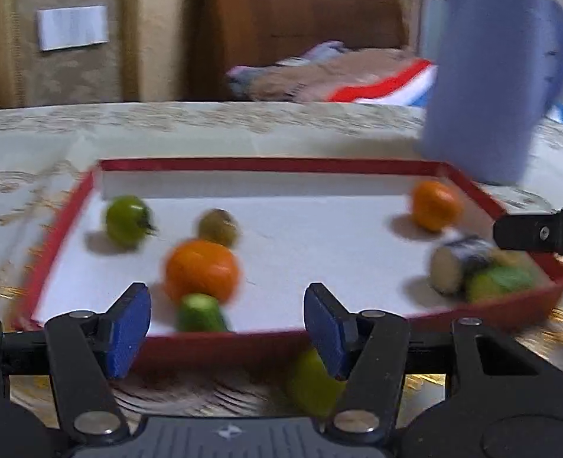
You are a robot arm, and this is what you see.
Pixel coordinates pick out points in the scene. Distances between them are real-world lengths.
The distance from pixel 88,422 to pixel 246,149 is 43 cm.
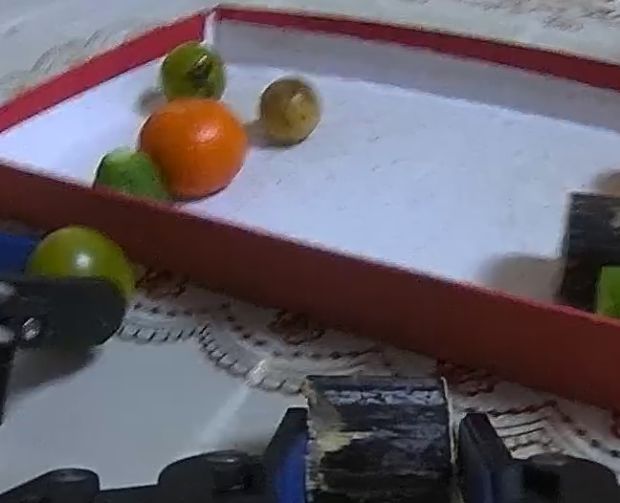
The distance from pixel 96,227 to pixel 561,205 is 17 cm.
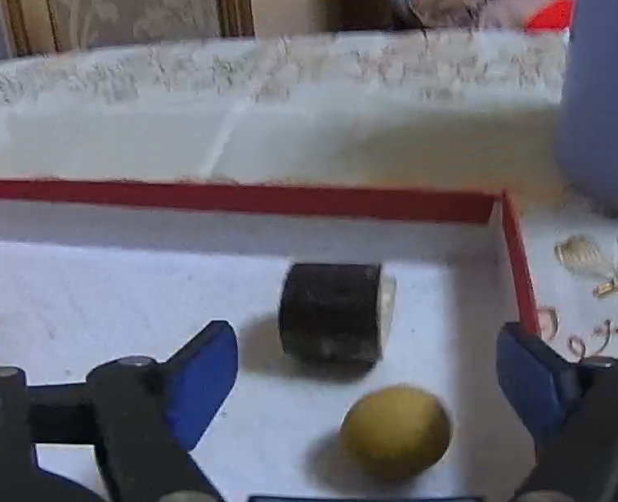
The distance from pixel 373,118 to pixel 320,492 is 26 cm.
